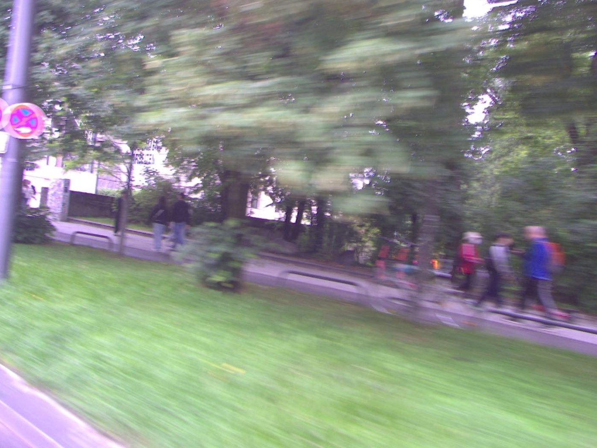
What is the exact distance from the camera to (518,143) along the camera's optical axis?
4.68 metres

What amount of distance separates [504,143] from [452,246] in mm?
9134

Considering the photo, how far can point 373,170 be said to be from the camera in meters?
3.42

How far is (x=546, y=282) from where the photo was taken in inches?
286

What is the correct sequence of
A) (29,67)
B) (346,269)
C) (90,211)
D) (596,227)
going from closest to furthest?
(29,67)
(596,227)
(346,269)
(90,211)

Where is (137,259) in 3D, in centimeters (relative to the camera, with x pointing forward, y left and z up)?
(1049, 388, -83)

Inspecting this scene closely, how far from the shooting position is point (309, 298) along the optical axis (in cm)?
728

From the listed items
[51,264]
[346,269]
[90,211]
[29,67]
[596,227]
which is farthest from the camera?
[90,211]

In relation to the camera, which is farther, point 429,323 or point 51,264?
point 51,264

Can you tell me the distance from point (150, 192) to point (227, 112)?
58.8 feet

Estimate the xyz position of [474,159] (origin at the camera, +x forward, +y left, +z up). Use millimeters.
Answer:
(3679, -1566, 546)

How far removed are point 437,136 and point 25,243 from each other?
10742 millimetres

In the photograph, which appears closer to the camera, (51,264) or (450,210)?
(51,264)

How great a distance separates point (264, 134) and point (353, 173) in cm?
92

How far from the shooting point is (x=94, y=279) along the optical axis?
671 cm

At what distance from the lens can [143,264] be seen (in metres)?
9.43

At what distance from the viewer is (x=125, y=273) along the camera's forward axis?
25.6ft

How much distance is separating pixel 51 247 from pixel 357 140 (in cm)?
988

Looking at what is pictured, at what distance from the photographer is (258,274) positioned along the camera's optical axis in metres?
10.2

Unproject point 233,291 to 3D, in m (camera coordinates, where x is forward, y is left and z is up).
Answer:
(7.00, 1.06, -1.07)

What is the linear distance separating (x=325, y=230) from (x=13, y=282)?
34.1 feet

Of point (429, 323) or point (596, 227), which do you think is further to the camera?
point (596, 227)

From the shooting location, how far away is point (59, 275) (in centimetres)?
646
